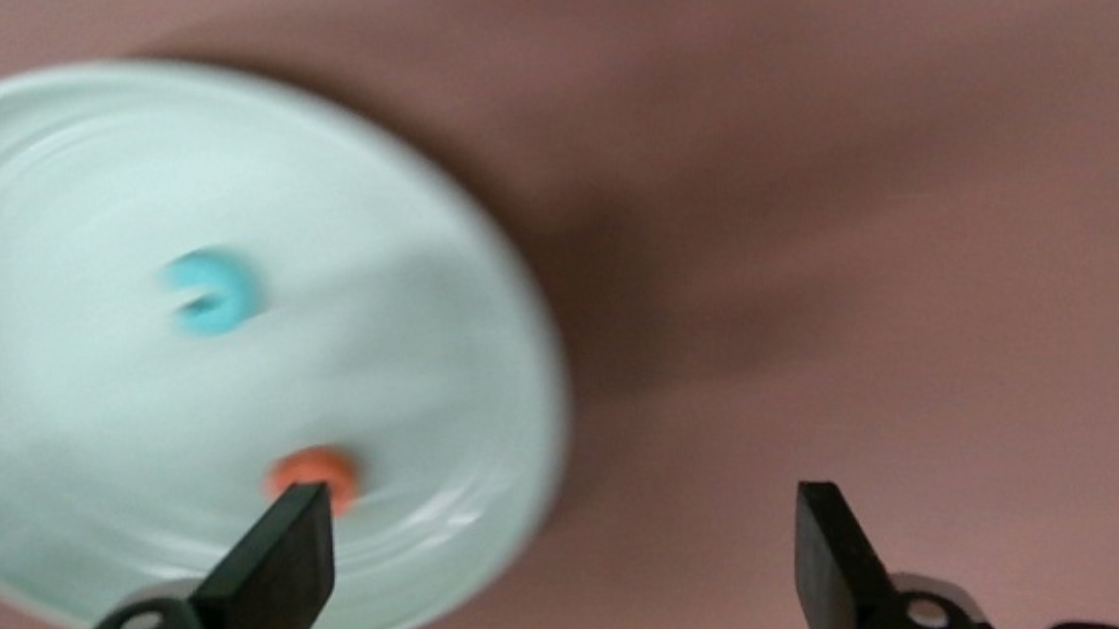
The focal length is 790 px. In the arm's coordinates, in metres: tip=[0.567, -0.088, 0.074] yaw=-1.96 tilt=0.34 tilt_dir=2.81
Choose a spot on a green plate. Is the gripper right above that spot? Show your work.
Green plate: pixel (469, 315)
Spot straight below the gripper: (575, 298)
Gap right in the picture ≈ -0.029 m
Gap up in the picture ≈ 0.003 m
Picture right, in the arm's axes = (cos(yaw), sin(yaw)) = (cos(-1.96), sin(-1.96)) = (-0.379, -0.925)
Picture up, in the arm's axes = (-sin(yaw), cos(yaw)) = (0.925, -0.379)
Move = gap right × picture right + gap up × picture up = -0.029 × (-0.379, -0.925) + 0.003 × (0.925, -0.379) = (0.014, 0.026) m
Goal = tip + move = (0.567, -0.088) + (0.014, 0.026) = (0.581, -0.062) m
Distance to move = √(0.014² + 0.026²) = 0.030 m
Lined up (within 0.02 m)? 0.030 ≥ 0.02, so no
